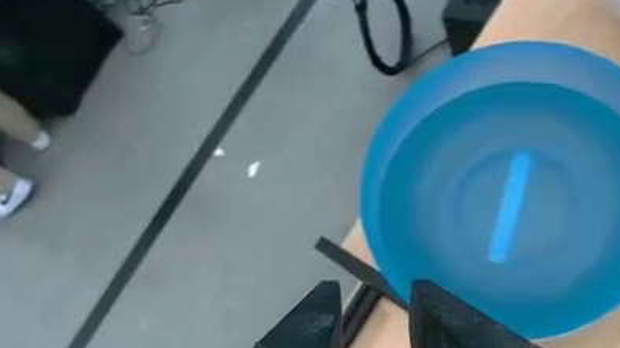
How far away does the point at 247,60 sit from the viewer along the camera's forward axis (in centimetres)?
197.6

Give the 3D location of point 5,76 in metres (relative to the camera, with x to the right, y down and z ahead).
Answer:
(-1.162, -0.367, 2.035)

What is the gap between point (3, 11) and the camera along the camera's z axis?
1.957 metres

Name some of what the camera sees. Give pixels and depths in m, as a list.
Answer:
- light blue bowl (527, 184): 0.313 m

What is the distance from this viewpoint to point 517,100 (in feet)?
1.027

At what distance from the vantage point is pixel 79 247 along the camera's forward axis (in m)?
1.953

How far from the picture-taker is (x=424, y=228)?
31.9 cm

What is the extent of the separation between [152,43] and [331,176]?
1.106 meters

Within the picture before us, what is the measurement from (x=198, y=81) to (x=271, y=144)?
47.5 cm

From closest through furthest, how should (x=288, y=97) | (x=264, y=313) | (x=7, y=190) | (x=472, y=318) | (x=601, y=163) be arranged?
1. (x=472, y=318)
2. (x=601, y=163)
3. (x=264, y=313)
4. (x=288, y=97)
5. (x=7, y=190)

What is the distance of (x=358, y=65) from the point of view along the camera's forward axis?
175.6 cm

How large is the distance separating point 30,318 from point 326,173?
49.62 inches

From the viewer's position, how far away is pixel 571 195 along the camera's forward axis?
0.298 metres

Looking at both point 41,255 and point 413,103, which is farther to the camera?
point 41,255

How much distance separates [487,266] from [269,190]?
55.81 inches

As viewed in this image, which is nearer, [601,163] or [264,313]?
[601,163]

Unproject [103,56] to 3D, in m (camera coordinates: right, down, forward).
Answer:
(-0.895, -0.507, 2.313)

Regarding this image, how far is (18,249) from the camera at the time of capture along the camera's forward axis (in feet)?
6.853
